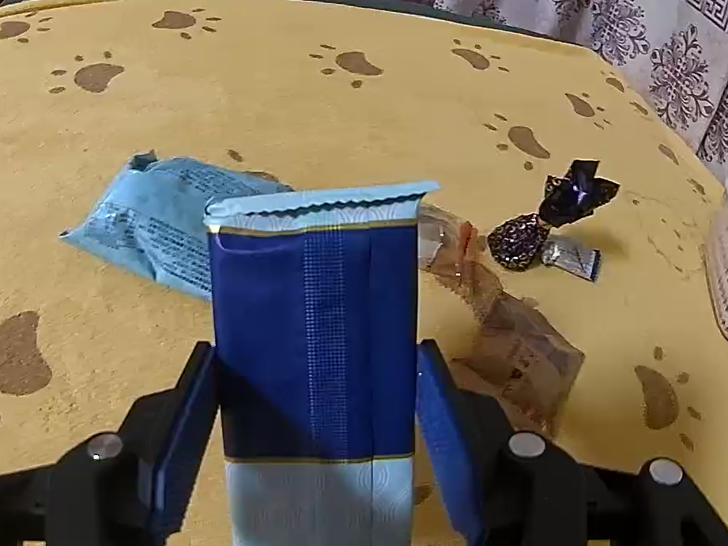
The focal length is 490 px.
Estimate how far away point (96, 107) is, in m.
0.32
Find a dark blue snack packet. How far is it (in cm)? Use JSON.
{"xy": [317, 339], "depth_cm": 10.8}
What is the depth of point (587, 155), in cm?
40.1
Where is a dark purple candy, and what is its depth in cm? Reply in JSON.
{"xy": [525, 231], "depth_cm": 27.4}
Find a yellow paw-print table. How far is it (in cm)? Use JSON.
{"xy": [163, 86], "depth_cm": 34.9}
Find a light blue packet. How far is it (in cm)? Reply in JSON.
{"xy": [153, 219], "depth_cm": 22.0}
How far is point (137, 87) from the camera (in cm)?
34.4
